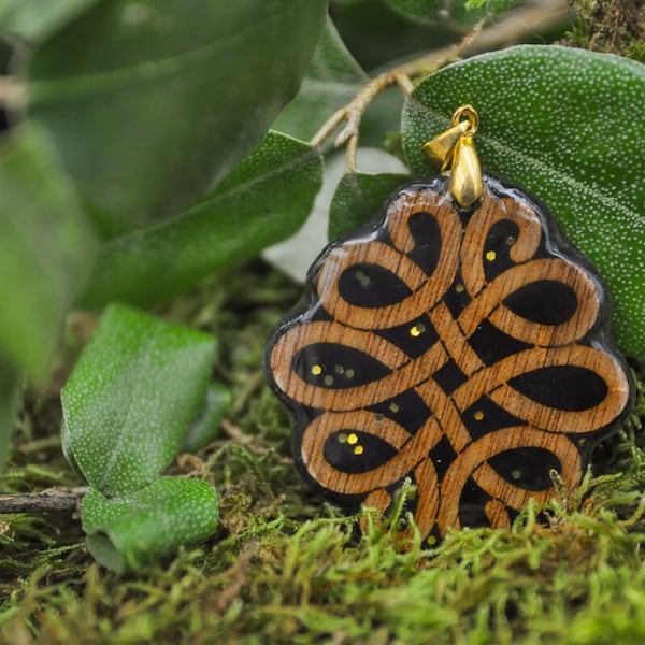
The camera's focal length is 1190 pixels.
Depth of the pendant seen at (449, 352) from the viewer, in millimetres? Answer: It's 138 millimetres away.
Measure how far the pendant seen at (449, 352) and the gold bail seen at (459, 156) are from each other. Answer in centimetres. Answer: Just about 2.3 centimetres.
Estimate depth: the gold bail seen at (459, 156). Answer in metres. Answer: I'd say 0.137 metres.
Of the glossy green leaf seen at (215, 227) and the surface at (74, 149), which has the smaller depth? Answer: The surface at (74, 149), I think.
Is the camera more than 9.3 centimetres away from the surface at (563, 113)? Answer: yes
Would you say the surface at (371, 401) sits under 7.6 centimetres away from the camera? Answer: no
